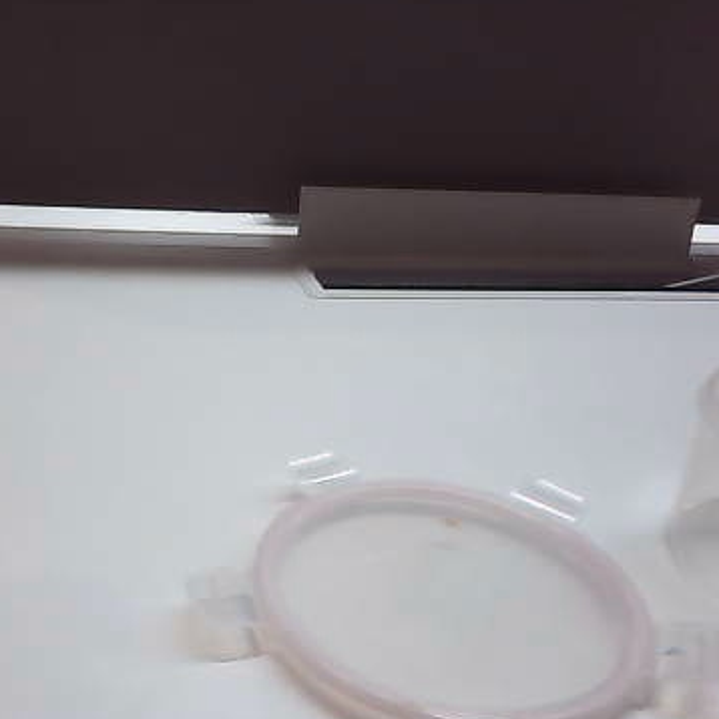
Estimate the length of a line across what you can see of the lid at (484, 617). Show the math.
Actual size ≈ 15.7 cm
Edges: (254, 586), (651, 641)
Size in the image = √((651 - 254)² + (641 - 586)²) = 401 px
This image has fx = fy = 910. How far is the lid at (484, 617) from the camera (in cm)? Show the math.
Depth = focal length · actual size / size in the image = 910 · 15.7 / 401 = 35.6 cm
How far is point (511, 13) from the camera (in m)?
0.72
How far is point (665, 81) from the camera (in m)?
0.77
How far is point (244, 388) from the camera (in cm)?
53.8
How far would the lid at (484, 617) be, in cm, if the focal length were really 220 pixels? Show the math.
Depth = focal length · actual size / size in the image = 220 · 15.7 / 401 = 8.6 cm
